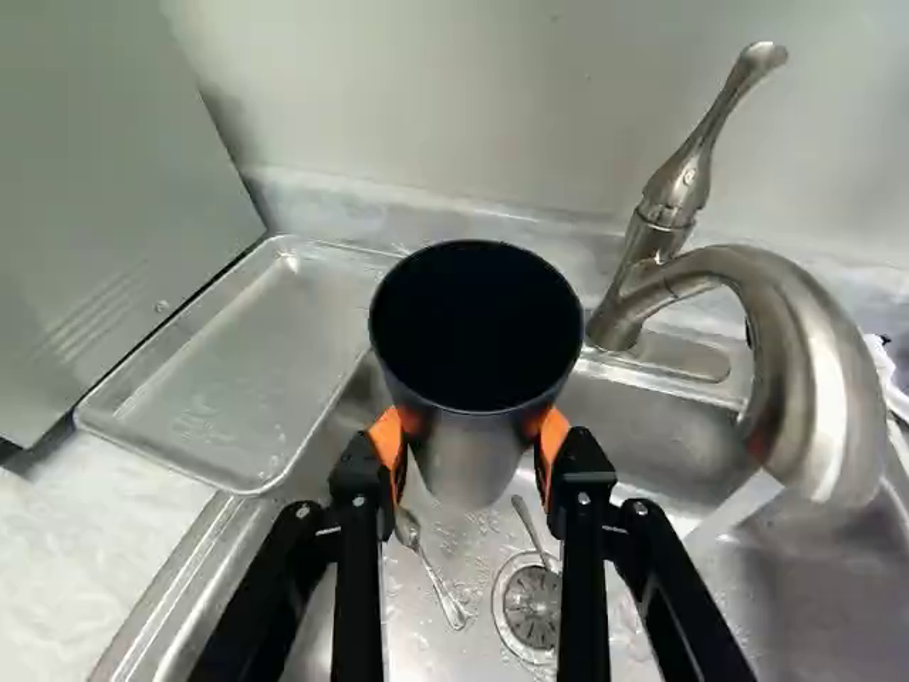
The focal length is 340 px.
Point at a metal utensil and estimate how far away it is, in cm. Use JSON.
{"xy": [405, 522], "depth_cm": 46.4}
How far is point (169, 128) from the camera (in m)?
0.334
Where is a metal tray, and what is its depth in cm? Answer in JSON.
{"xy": [219, 398], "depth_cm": 34.8}
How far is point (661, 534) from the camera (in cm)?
11.0
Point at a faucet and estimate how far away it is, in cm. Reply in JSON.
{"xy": [813, 419], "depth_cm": 13.0}
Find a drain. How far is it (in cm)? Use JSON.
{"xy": [526, 590], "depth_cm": 43.2}
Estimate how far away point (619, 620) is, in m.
0.406
